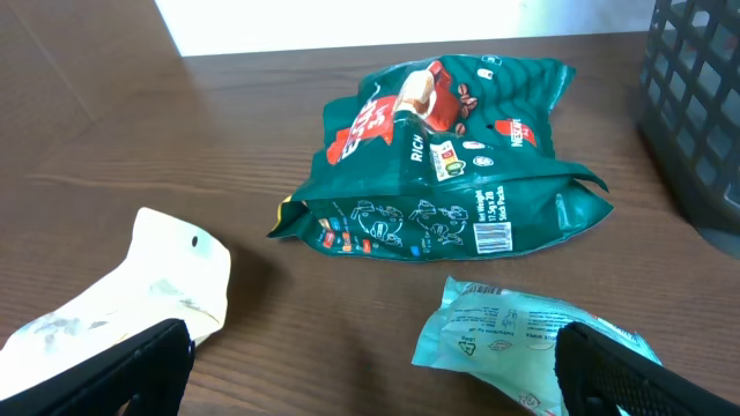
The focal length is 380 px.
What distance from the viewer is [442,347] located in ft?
0.642

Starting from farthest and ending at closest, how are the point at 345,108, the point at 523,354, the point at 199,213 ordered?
the point at 345,108 > the point at 199,213 > the point at 523,354

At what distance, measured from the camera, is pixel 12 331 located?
0.288 metres

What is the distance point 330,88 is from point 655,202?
38.7cm

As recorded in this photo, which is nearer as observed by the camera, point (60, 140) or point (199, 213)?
point (199, 213)

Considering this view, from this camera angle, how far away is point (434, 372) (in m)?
0.223

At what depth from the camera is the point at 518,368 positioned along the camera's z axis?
0.187 metres

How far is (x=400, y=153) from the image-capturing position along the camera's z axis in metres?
0.248

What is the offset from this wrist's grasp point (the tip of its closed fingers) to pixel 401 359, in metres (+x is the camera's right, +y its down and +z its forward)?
(0.019, 0.060, 0.136)

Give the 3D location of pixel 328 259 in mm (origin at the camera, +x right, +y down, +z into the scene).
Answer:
(-34, 40, 297)

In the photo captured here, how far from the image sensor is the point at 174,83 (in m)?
0.597

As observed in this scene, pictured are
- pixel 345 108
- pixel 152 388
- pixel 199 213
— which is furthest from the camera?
pixel 345 108

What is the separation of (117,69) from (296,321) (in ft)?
1.764

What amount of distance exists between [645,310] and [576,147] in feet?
0.564

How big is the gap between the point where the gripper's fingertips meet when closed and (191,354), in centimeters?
4.8

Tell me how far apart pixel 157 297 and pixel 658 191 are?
0.388 m

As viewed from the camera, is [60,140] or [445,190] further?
[60,140]

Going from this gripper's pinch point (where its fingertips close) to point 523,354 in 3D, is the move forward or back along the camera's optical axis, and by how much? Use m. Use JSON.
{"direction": "forward", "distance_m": 0.090}

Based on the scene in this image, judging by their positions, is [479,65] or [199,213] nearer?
[479,65]

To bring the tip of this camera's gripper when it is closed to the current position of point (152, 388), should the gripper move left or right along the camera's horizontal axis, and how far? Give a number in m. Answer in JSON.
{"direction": "left", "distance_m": 0.048}

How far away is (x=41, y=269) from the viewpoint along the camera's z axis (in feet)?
1.094

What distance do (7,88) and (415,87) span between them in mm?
483

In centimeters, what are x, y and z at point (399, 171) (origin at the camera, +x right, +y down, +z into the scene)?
(1.7, -2.4, 24.1)

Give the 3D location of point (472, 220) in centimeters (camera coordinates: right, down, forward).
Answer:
(6.4, 0.7, 24.1)

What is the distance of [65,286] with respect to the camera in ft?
1.035

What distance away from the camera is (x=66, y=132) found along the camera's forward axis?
50.0cm

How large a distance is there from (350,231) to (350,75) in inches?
12.72
